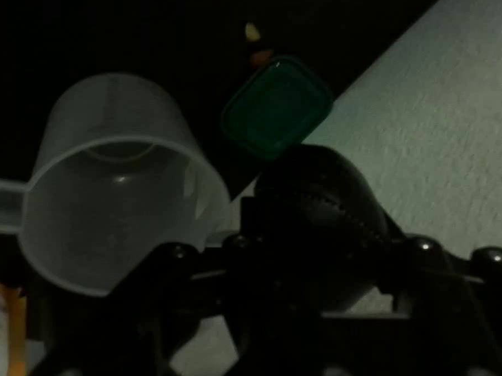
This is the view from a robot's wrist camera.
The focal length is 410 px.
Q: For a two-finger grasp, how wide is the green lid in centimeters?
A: 9.0
